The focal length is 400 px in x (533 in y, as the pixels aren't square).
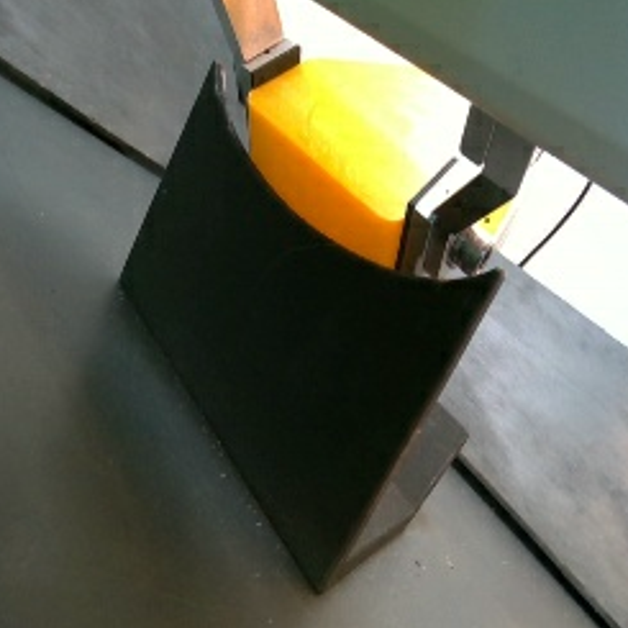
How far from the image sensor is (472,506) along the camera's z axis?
0.844ft

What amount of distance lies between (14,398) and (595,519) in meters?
0.34

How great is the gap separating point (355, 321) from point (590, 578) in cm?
25.6

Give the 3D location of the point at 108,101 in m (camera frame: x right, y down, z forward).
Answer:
(-0.173, -0.135, 0.335)

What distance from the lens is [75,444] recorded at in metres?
0.09

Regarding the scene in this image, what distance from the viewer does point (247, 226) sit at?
130mm

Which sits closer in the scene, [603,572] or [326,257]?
[326,257]

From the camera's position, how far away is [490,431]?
1.018ft

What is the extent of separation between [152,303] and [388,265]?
89 mm

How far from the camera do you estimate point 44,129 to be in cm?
24.9

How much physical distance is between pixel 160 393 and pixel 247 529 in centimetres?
4.2

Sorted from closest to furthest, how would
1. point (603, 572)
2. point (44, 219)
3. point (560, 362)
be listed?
point (44, 219)
point (603, 572)
point (560, 362)

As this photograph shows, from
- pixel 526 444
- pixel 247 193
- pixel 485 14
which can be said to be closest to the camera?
pixel 485 14

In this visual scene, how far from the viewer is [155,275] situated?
15.1 centimetres

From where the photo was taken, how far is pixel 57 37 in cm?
30.2

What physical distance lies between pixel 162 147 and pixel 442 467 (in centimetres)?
33.4

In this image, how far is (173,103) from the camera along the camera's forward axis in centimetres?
39.7

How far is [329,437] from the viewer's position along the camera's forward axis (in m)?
0.11

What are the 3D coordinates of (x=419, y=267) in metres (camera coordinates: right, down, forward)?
(0.029, -0.010, 0.112)

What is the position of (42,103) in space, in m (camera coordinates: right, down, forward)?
(-0.202, -0.117, 0.293)

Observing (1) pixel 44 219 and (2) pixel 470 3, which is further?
(1) pixel 44 219

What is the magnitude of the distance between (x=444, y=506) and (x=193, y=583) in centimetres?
17.6
